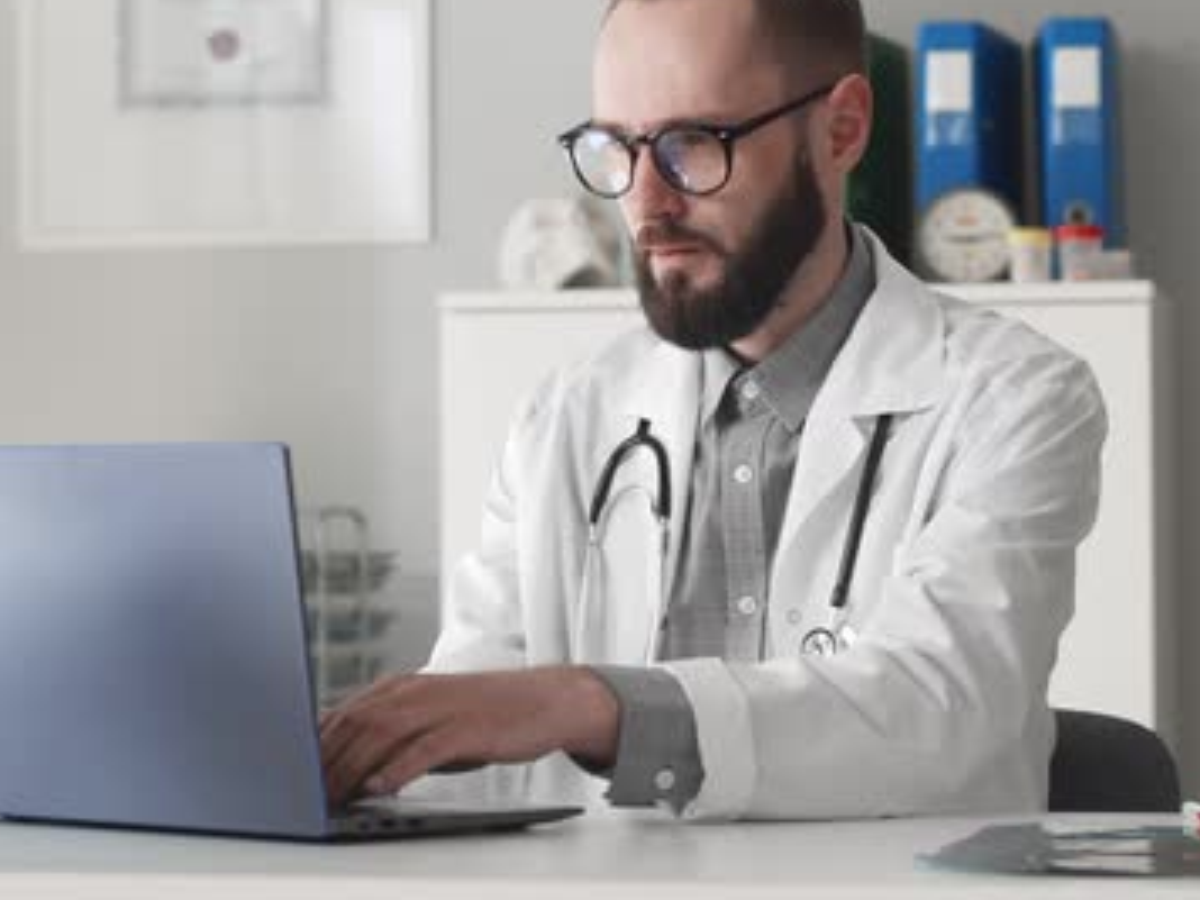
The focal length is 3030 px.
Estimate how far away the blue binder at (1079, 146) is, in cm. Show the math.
Endpoints: (1098, 16), (1108, 246)
Physical span ≈ 32.4 cm
Span in pixels = sqrt((1108 - 1098)^2 + (246 - 16)^2) = 230 px
Distance from the camera = focal length * physical span / span in pixels = 3030 * 32.4 / 230 = 426.8 cm
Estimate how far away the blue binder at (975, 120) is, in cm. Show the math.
Endpoints: (923, 23), (922, 212)
Physical span ≈ 26.5 cm
Span in pixels = sqrt((923 - 922)^2 + (212 - 23)^2) = 189 px
Distance from the camera = focal length * physical span / span in pixels = 3030 * 26.5 / 189 = 424.8 cm
